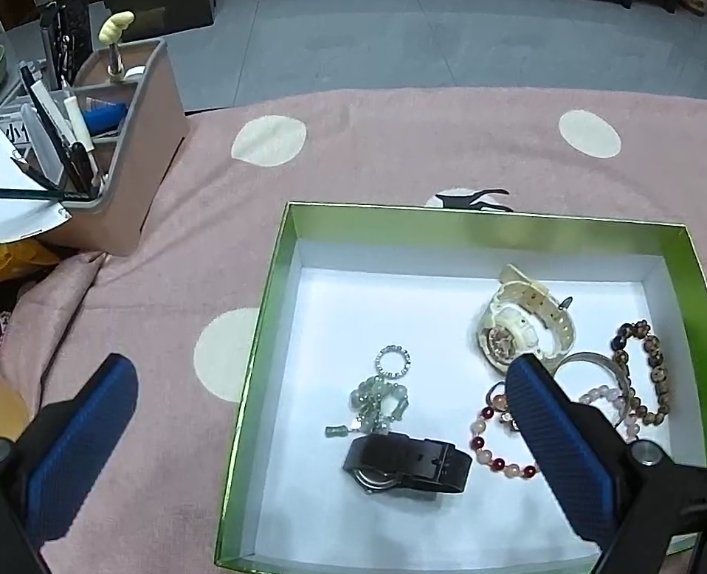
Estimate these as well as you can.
Along the camera's viewing axis, the surface at (611, 54) is 1292 mm out.
The surface at (463, 454) appears at a camera distance of 208 mm.
The surface at (268, 380) sits 245 mm from the camera.
The vector from the surface at (611, 54) to the surface at (463, 454) has a length of 1667 mm.
From the camera, the surface at (316, 67) is more distant than the surface at (135, 517) by 981 mm.
The camera sees the surface at (116, 274) at a depth of 324 mm.
Between the surface at (135, 517) and the surface at (116, 274), the distance is 188 mm.
